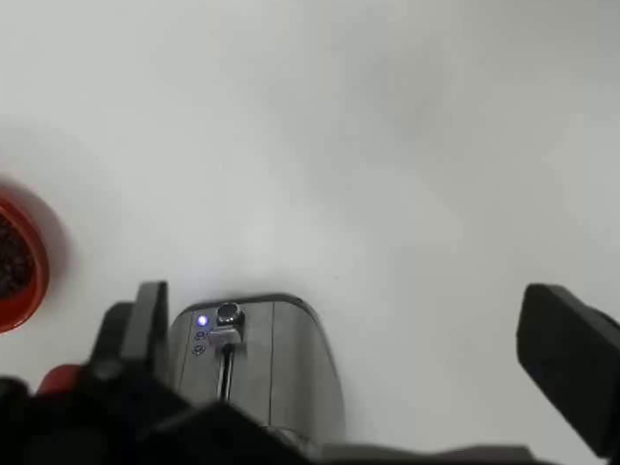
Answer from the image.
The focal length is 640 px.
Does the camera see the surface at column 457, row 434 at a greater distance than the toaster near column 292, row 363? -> yes
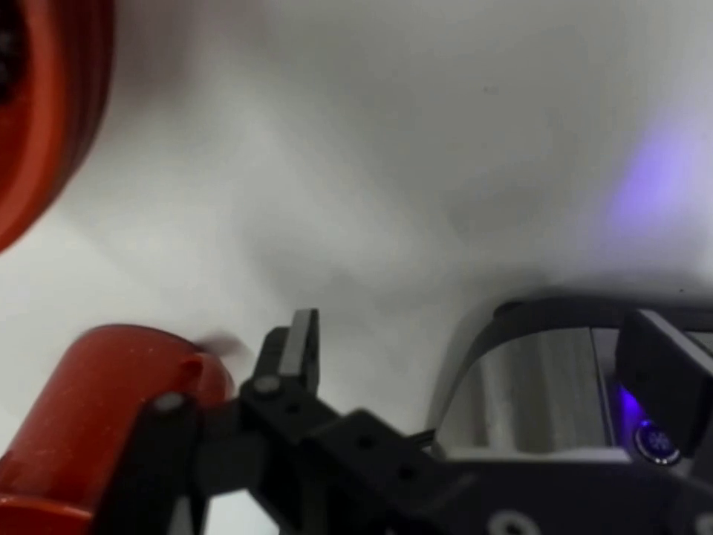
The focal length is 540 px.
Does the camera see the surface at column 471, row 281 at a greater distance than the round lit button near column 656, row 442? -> yes
